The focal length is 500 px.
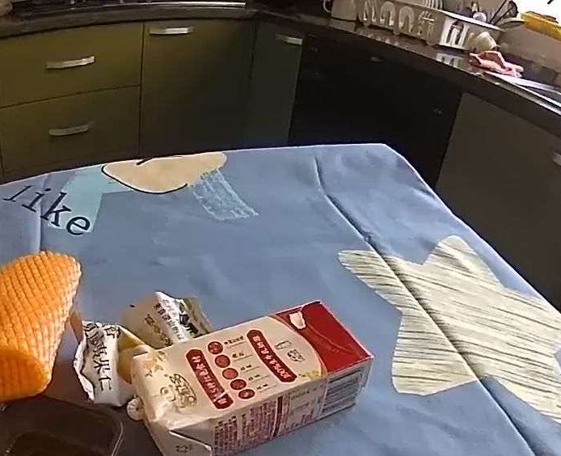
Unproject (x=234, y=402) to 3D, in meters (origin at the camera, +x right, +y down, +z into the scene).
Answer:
(-0.021, 0.077, 0.212)

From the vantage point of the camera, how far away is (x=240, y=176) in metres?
0.47

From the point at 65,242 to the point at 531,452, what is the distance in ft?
1.18

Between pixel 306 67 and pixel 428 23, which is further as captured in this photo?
pixel 306 67

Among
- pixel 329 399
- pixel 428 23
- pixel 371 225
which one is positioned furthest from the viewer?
pixel 428 23

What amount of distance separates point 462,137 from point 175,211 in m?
0.81

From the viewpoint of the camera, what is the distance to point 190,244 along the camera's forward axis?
38.4 centimetres

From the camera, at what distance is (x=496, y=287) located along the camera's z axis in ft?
1.29

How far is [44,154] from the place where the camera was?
144.0 cm

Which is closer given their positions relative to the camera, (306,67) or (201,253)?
(201,253)

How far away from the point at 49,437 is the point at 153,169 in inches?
11.10

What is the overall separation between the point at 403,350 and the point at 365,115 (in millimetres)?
1060

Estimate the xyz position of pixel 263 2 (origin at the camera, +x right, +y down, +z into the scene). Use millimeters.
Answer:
(-68, -863, 1752)

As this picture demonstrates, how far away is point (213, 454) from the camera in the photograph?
21.1 cm

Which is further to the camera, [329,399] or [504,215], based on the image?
[504,215]

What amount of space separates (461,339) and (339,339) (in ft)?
0.39

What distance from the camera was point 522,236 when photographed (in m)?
0.94

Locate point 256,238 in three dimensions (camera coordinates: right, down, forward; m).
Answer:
(-0.019, 0.008, 0.402)

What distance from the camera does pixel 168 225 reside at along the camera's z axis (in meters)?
0.40

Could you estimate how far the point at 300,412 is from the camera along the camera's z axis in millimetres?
234

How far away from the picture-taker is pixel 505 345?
32.6cm

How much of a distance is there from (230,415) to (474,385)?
166 millimetres

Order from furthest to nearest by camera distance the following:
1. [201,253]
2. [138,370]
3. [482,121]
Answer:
[482,121] > [201,253] > [138,370]
